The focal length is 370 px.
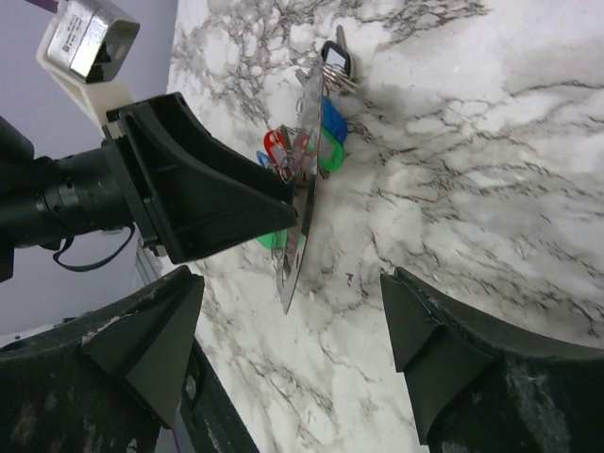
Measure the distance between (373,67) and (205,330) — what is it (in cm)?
36.0

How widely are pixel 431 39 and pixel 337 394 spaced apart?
234mm

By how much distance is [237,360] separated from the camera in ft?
1.268

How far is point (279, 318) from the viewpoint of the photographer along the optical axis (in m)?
0.322

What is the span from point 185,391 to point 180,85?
1.438 ft

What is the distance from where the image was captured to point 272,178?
11.31 inches

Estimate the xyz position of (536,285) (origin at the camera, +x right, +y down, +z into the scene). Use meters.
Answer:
(0.101, 0.024, 0.159)

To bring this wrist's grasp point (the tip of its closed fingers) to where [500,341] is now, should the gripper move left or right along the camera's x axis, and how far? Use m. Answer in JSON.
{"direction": "right", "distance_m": 0.045}

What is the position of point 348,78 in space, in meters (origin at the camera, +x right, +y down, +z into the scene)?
(0.031, -0.105, 0.257)

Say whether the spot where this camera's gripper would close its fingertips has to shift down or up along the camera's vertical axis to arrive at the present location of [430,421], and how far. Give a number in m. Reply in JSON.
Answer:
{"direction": "down", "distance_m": 0.031}

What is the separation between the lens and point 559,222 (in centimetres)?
15.3

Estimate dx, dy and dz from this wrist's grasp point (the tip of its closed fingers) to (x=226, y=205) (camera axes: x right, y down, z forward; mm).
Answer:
(-42, -34, 79)

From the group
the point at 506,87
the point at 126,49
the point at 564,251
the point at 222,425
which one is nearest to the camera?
the point at 564,251

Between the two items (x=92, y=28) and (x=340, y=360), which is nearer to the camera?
(x=92, y=28)

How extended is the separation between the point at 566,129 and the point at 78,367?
0.607 feet

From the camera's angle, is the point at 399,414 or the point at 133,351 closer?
the point at 133,351

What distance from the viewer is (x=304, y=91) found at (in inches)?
10.86

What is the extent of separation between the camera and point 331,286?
10.54 inches

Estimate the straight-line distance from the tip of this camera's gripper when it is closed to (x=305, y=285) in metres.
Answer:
0.147

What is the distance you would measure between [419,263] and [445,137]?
0.070 m

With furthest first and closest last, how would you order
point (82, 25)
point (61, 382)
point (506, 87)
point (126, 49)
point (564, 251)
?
point (126, 49) → point (82, 25) → point (506, 87) → point (564, 251) → point (61, 382)

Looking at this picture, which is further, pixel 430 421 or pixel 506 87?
pixel 506 87

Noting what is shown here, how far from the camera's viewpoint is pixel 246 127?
379 mm

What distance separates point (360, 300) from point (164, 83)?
22.78 inches

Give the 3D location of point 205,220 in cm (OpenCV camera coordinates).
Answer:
(-6.2, -0.5, 22.9)

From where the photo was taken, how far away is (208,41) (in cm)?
47.1

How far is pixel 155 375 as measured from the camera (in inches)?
4.16
